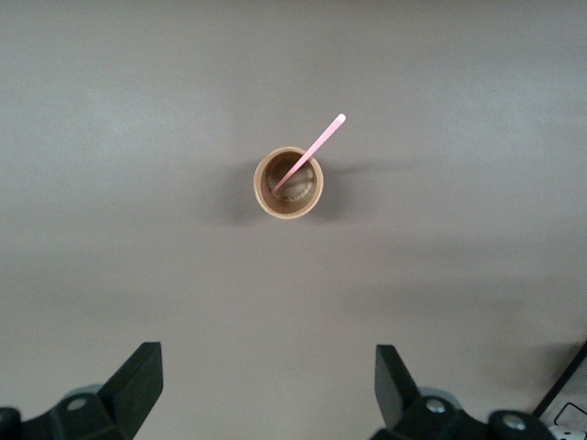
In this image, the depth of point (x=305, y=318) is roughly 22.4 inches.
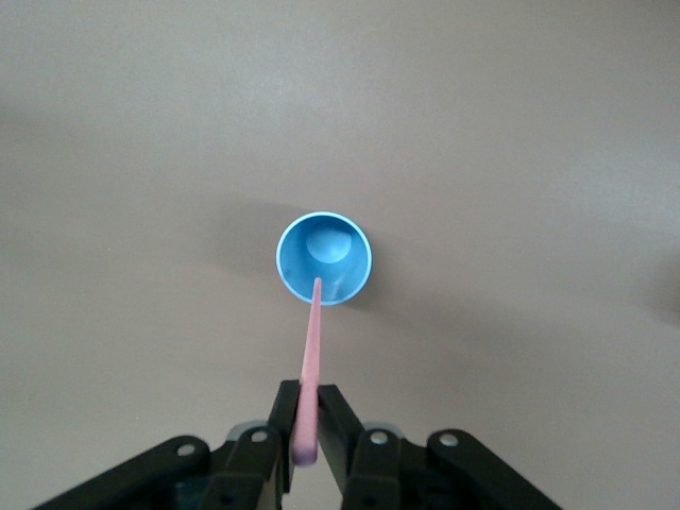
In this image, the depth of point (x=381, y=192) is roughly 17.0 inches.
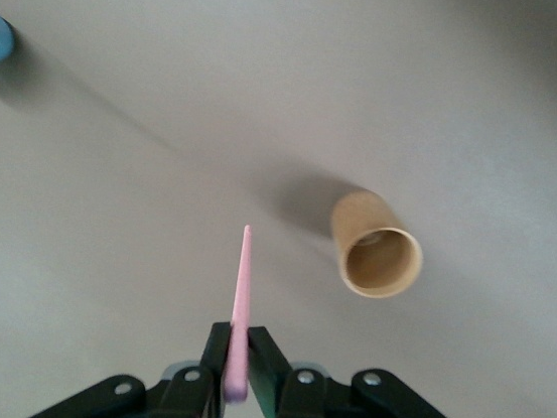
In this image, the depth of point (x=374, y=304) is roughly 21.9 inches.
